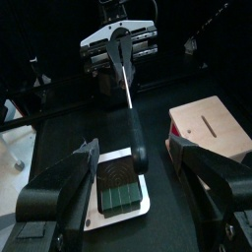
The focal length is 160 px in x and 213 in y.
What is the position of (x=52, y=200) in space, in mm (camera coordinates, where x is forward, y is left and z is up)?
(70, 34, -26)

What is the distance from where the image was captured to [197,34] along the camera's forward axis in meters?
0.781

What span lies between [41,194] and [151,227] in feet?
1.146

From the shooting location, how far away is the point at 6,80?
65.6cm

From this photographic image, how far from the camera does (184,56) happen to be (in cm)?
83.4

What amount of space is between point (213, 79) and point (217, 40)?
12.3 cm

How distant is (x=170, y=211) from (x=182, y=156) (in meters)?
0.310

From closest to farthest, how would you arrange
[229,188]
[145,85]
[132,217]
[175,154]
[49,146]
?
[229,188]
[175,154]
[132,217]
[49,146]
[145,85]

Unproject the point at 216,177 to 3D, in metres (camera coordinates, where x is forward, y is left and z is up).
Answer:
(0.081, -0.047, -0.021)

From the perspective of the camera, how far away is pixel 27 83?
2.390ft

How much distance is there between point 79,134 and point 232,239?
1.733ft

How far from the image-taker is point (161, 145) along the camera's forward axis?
1.657 feet

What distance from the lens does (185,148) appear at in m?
0.114

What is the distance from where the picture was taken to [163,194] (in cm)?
41.1

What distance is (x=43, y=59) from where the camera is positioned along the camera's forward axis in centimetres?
68.6

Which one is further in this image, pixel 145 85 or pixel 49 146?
pixel 145 85

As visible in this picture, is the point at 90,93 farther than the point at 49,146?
Yes
